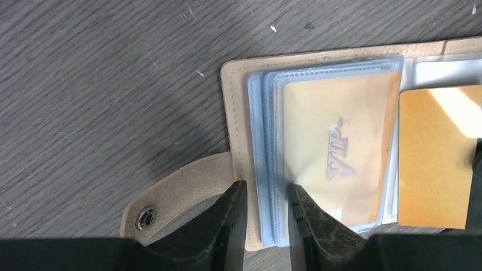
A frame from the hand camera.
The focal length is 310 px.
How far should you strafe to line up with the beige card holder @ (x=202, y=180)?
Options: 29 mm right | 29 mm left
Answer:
29 mm left
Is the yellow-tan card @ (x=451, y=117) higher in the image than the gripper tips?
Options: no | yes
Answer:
yes
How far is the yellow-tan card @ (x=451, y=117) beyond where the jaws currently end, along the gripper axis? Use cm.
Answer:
2.2 cm
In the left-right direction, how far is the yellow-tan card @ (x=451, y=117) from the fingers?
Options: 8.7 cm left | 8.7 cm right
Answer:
8.7 cm right
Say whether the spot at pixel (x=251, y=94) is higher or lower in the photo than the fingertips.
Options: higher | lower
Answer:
higher
